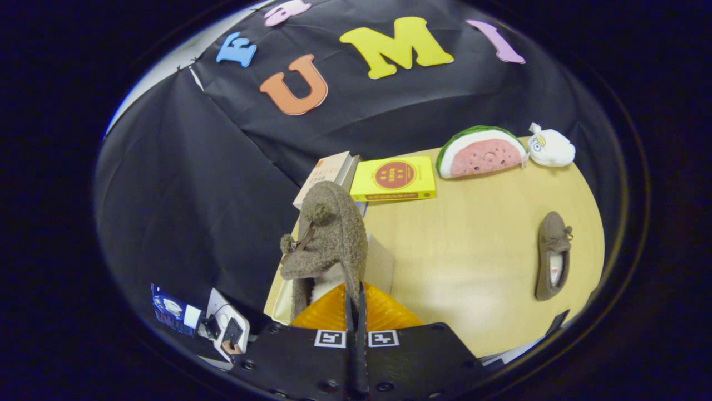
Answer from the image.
So how far away from us is the yellow book @ (x=396, y=179) in this picture in inches?
roughly 21.6 inches

Give an estimate of the overall length of the yellow book @ (x=396, y=179). (in inches)
roughly 10.5 inches

Find the depth of the watermelon plush. (in inches)
roughly 15.7 inches

